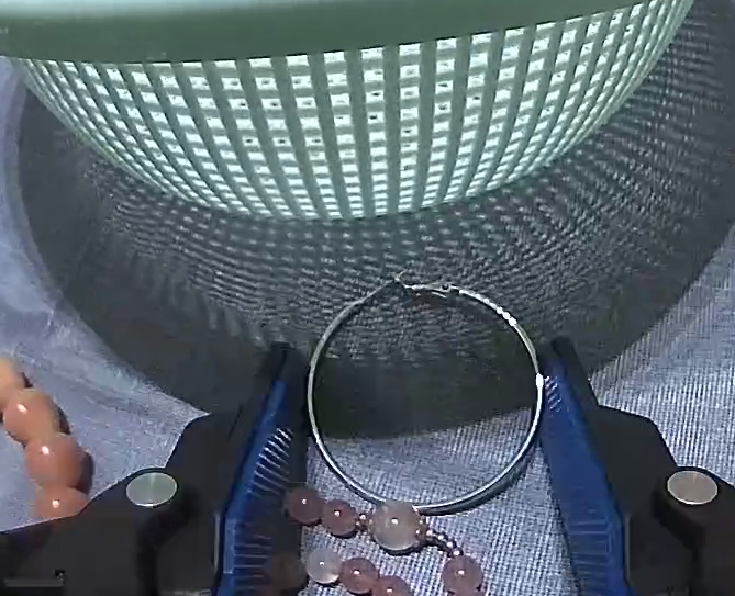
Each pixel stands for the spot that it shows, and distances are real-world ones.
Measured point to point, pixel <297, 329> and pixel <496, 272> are 3.9 cm apart.
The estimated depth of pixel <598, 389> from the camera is 11.2 cm.
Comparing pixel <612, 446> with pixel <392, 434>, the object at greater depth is pixel <392, 434>.
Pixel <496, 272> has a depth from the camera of 12.7 cm.
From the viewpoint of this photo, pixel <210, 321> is 12.7 cm away.
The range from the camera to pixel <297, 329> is 12.5 cm.
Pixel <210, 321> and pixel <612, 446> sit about 7.6 cm from each other.
